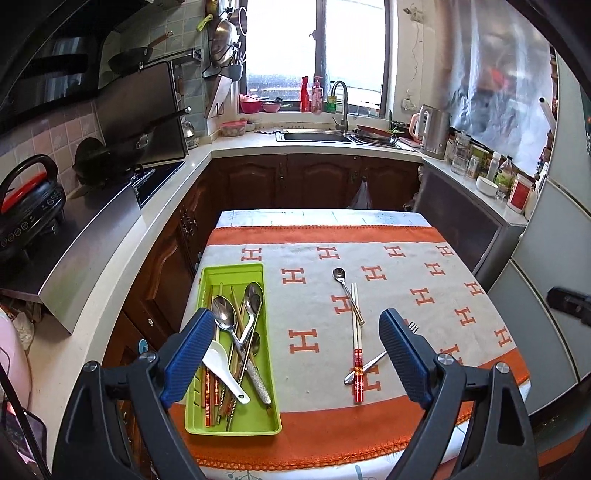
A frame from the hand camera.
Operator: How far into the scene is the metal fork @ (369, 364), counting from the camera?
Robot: 31.3 centimeters
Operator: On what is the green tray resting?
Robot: The orange-and-beige cloth
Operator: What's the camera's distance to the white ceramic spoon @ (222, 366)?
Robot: 29.3 centimeters
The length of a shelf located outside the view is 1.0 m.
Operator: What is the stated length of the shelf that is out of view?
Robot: The stated length of the shelf is 1.0 m.
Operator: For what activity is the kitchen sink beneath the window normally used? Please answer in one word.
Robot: Washing
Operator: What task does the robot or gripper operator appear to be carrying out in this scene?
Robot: Sorting utensils
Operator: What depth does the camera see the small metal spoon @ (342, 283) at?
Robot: 45.3 centimeters
